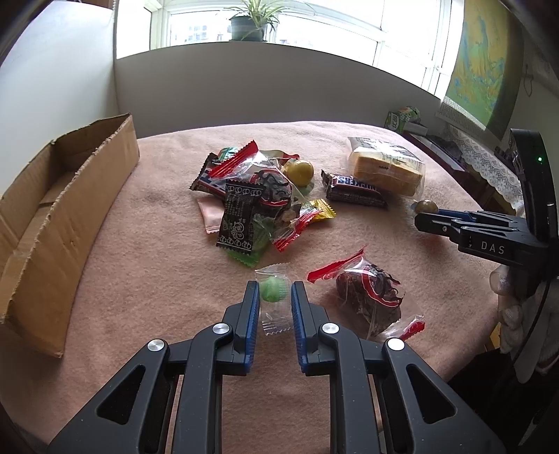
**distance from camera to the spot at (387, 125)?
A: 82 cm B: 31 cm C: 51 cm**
A: 82 cm

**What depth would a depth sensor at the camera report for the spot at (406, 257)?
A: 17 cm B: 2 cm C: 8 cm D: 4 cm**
A: 17 cm

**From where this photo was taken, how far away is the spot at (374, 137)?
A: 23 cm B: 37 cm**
B: 37 cm

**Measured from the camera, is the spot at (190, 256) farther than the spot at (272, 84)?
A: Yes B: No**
B: No

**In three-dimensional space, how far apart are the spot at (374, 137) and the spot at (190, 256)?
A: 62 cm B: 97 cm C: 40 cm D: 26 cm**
C: 40 cm

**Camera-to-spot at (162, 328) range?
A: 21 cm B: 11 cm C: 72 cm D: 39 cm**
B: 11 cm

